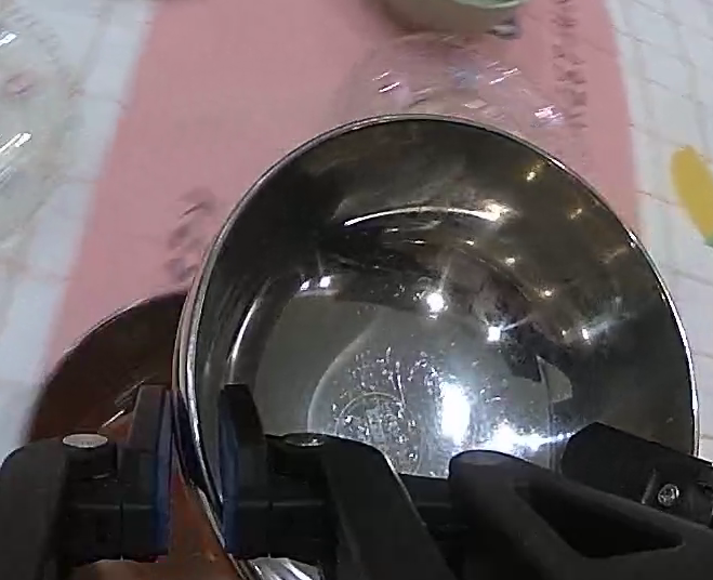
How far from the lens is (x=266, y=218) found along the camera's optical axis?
6.89 inches

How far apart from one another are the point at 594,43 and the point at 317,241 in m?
0.380

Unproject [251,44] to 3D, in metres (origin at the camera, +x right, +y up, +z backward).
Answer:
(-0.051, 0.122, -0.390)

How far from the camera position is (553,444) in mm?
202

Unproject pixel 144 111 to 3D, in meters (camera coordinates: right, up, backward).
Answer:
(-0.095, 0.080, -0.350)

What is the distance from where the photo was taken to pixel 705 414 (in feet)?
1.338

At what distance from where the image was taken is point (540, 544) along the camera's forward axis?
8.1 centimetres

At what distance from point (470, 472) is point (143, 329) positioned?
0.224 m

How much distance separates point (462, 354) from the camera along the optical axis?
205 mm

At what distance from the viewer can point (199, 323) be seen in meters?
0.151

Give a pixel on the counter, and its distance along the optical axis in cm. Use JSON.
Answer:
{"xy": [308, 96], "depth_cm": 38.9}

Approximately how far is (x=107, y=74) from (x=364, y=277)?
0.213 metres

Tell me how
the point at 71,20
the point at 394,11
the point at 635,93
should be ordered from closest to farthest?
the point at 71,20, the point at 394,11, the point at 635,93

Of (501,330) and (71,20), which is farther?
(71,20)

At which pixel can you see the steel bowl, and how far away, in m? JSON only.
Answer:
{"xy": [438, 302], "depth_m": 0.206}

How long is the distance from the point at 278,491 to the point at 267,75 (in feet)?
1.022

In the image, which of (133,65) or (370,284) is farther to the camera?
(133,65)

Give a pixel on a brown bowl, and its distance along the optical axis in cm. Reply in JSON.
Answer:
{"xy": [111, 379], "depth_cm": 29.2}

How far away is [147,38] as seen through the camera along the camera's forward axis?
368 mm

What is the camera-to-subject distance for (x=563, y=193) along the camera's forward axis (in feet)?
0.659
